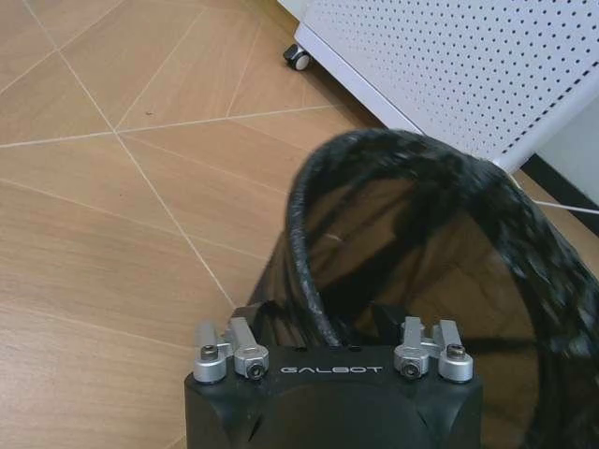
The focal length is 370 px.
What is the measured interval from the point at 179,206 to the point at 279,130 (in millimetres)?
289

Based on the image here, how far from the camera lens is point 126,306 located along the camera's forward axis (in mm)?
386

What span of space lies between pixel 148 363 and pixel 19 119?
366 mm

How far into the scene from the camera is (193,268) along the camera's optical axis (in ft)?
1.463

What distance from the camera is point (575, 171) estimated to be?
3.355 ft

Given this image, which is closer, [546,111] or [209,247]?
[209,247]

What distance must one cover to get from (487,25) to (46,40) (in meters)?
0.713

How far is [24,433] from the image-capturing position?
0.292m

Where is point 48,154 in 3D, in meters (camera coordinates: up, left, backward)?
(0.093, 0.317, -0.459)

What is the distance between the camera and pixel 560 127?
1.988ft

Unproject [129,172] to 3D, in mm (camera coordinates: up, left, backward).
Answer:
(76, 231, -496)

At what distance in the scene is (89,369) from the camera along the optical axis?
33.6 centimetres

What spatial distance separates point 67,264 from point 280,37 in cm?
81.9

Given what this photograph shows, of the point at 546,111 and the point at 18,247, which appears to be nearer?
the point at 18,247

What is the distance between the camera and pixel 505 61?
0.597m

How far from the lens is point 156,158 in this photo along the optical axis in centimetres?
53.2

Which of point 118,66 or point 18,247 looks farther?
point 118,66

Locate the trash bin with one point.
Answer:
[420,235]
